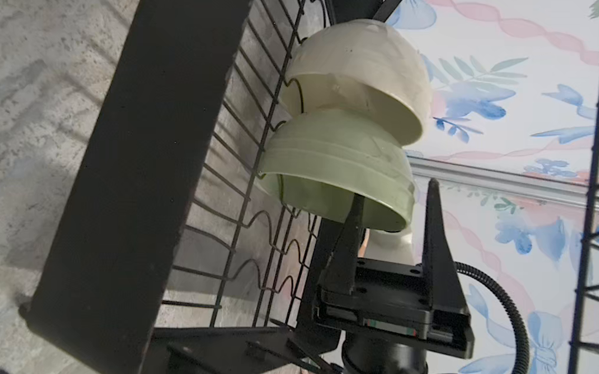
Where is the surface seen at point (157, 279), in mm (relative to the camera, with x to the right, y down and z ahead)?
(-40, 25, 107)

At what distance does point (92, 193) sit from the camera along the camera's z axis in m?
0.121

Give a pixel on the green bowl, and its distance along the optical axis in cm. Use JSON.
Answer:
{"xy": [332, 168], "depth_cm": 25.4}

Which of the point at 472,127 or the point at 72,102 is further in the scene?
the point at 472,127

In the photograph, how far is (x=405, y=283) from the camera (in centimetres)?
32.5

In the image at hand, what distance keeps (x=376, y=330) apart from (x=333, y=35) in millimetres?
191

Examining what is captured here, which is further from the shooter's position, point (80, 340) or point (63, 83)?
point (63, 83)

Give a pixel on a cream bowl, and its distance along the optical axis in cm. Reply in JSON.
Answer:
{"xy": [356, 76], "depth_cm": 27.1}

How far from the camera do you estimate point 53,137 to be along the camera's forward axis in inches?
5.29

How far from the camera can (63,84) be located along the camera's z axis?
0.134 metres

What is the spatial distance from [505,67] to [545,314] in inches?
19.04

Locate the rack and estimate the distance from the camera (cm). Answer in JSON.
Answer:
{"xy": [123, 144], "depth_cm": 12.2}

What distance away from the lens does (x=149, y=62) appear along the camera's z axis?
12.7 cm

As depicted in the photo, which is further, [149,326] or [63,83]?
[63,83]

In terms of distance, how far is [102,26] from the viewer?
0.146 m

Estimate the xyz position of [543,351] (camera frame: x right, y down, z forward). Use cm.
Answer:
(41.9, 27.2, 85.5)

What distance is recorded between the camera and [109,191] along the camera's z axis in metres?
0.119

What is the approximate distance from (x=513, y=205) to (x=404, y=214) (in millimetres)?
744

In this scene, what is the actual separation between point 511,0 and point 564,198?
0.525 meters

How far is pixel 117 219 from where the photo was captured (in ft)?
0.379
